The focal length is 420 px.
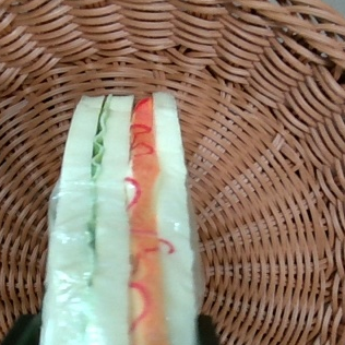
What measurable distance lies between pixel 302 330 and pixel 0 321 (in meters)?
0.166

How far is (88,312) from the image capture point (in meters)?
0.128

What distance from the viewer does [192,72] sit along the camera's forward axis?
216mm

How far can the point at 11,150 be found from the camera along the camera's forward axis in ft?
0.712

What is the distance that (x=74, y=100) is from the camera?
21.5cm

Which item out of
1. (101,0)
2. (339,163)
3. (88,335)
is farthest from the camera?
(339,163)

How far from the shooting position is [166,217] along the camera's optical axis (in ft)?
0.502

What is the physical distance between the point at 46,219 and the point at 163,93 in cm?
8.9

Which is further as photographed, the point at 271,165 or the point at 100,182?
the point at 271,165

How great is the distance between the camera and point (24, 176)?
21.8 centimetres

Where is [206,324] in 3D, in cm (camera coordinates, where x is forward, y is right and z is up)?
(14.1, 1.1, -5.2)

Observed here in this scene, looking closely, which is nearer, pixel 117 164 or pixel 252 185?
pixel 117 164

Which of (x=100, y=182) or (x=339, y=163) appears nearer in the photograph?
(x=100, y=182)

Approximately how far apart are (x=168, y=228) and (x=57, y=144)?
0.093 meters

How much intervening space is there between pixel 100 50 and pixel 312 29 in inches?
3.81

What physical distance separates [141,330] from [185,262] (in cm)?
2.9

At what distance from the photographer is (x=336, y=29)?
6.84 inches

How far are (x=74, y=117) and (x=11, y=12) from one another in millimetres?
50

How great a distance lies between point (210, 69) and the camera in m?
0.216

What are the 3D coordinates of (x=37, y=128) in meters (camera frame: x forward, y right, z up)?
(0.215, -0.069, 0.023)

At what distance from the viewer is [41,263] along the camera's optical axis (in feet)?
0.723

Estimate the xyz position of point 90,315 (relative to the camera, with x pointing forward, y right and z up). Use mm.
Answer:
(128, -26, -44)

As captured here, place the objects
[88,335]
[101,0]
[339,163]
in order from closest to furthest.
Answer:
[88,335]
[101,0]
[339,163]
